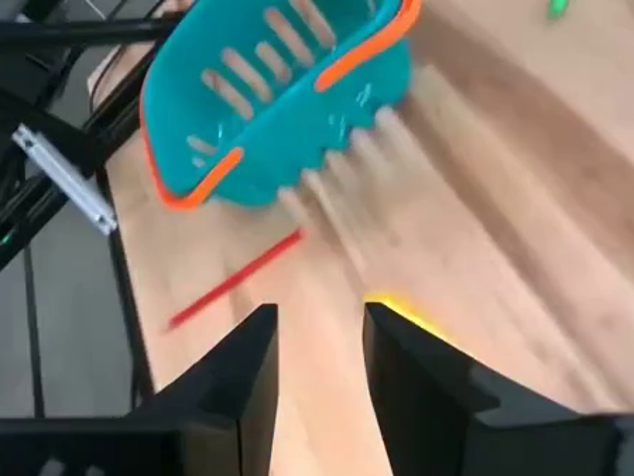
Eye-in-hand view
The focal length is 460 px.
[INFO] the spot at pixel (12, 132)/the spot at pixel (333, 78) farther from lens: spot at pixel (12, 132)
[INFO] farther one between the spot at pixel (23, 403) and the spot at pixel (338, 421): spot at pixel (23, 403)
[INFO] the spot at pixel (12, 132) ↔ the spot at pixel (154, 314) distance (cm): 26.9
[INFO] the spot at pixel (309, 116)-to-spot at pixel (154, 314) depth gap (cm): 12.7
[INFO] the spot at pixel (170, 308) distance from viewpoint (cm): 43.4
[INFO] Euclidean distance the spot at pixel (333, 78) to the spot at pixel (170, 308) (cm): 26.9
